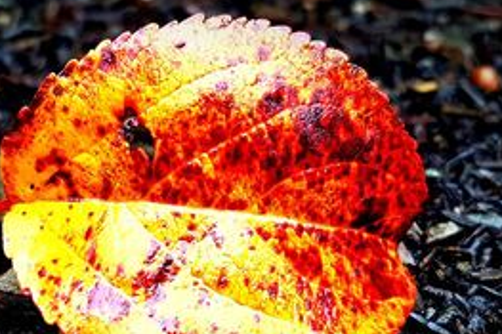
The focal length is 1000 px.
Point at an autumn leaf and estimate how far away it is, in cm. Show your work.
Pixel: (214, 210)
Endpoints: (4, 153), (409, 275)
Span in the image = √((409 - 4)² + (275 - 153)²) = 423 px
Real span ≈ 5.1 cm
Distance = focal length × real span / span in the image = 1000 × 5.1 / 423 = 12.1 cm
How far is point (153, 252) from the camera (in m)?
0.121
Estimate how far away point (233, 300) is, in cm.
12.1
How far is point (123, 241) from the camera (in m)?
0.121
